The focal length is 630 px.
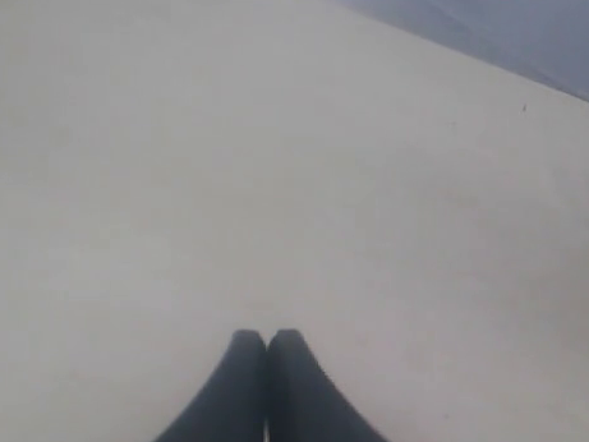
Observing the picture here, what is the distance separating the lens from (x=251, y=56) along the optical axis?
1.699 ft

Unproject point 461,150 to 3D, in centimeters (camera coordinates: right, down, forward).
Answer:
(13.6, -5.8, 51.8)

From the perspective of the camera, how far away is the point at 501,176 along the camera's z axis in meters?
0.508

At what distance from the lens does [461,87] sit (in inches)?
24.00

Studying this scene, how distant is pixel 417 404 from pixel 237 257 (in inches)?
4.64

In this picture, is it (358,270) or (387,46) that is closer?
(358,270)

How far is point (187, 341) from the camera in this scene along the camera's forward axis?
29.0 centimetres

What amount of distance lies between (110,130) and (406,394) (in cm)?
23.0

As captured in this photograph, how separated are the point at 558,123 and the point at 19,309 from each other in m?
0.530

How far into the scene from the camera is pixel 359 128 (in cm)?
48.7

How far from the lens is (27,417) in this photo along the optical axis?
0.793 ft

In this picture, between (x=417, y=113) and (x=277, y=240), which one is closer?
(x=277, y=240)

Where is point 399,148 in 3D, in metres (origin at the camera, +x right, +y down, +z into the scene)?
(0.080, -0.055, 0.484)

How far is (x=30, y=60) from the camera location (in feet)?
1.337

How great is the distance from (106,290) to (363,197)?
0.190 metres

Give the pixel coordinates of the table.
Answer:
(56, 198)

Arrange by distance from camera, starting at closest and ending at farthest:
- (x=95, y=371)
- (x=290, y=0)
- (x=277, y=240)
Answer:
(x=95, y=371), (x=277, y=240), (x=290, y=0)

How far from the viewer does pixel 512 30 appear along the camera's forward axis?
2.342ft
